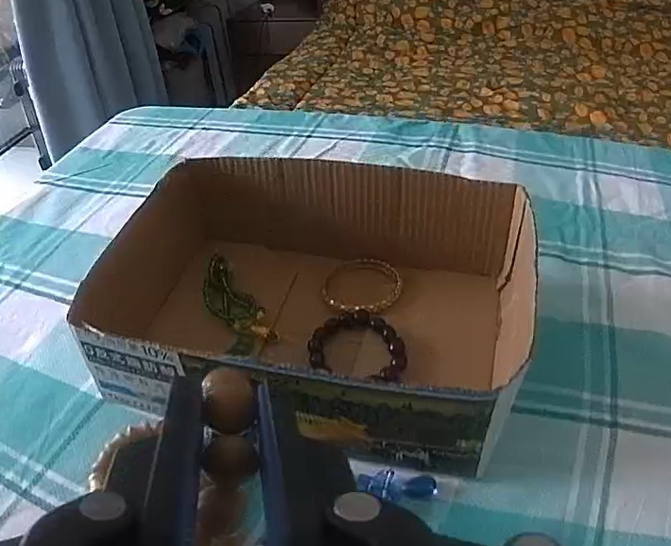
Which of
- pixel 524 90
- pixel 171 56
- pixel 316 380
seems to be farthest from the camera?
pixel 171 56

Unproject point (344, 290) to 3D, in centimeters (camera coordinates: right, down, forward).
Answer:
(0.7, 1.5, 47.5)

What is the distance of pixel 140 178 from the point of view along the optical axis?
64.8 centimetres

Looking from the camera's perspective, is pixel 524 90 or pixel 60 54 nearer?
pixel 524 90

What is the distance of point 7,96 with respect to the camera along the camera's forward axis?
219.9 centimetres

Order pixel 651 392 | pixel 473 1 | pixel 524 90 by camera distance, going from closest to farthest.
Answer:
pixel 651 392 → pixel 524 90 → pixel 473 1

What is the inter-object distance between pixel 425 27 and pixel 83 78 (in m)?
1.150

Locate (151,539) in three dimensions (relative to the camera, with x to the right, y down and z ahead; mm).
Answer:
(-24, 38, 73)

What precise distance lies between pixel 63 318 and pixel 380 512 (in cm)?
45.4

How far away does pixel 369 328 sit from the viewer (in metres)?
0.437

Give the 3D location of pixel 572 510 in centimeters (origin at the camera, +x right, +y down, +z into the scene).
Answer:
(15.0, 14.4, 31.5)

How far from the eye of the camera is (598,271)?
47.9 cm

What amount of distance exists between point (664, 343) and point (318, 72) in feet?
4.659

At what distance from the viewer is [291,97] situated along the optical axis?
4.849 ft

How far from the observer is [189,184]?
0.486 m

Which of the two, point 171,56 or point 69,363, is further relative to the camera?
point 171,56

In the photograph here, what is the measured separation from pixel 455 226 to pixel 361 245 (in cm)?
8.3

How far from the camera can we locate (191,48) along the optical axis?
7.111 ft

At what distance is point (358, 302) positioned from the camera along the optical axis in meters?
0.463

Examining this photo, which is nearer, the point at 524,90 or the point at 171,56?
the point at 524,90

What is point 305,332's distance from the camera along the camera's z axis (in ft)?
1.444

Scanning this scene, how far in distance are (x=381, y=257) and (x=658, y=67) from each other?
5.335 ft

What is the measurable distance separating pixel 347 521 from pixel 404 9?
201.2cm
